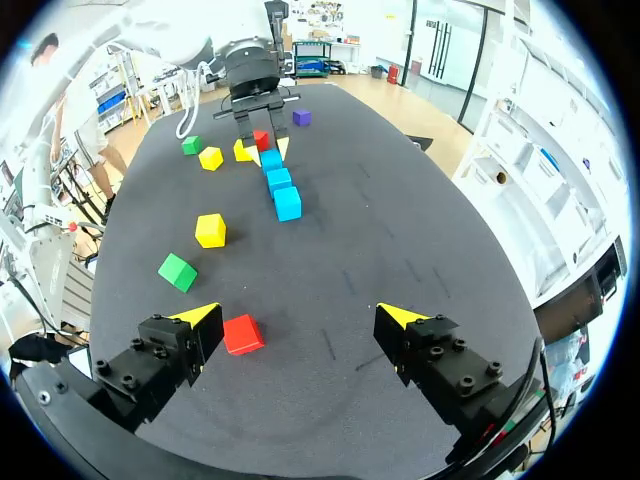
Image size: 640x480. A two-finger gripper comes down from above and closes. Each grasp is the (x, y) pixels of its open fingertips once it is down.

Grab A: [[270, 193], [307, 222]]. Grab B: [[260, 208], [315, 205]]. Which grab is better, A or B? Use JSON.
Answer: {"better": "B", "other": "blocked"}

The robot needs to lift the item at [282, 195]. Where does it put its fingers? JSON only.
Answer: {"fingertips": [[269, 212], [306, 204]]}

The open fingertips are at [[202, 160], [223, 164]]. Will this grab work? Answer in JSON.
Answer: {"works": true}

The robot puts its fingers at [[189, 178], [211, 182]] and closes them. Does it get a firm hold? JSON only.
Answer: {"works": false, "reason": "misses"}

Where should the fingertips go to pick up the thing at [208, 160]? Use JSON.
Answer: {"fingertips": [[198, 162], [223, 165]]}

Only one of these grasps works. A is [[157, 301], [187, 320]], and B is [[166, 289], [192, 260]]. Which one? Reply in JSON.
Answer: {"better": "B", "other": "misses"}

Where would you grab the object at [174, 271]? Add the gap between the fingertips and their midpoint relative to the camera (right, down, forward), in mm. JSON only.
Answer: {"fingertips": [[168, 295], [192, 257]], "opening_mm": 58, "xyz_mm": [-151, 52, 218]}

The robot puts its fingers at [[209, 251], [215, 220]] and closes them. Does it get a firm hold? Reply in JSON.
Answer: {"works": true}

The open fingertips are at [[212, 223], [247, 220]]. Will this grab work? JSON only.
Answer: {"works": false, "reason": "finger_hits_object"}

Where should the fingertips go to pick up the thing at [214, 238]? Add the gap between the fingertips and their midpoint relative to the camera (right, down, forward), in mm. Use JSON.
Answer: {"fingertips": [[202, 262], [207, 214]], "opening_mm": 77, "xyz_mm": [-131, 5, 252]}

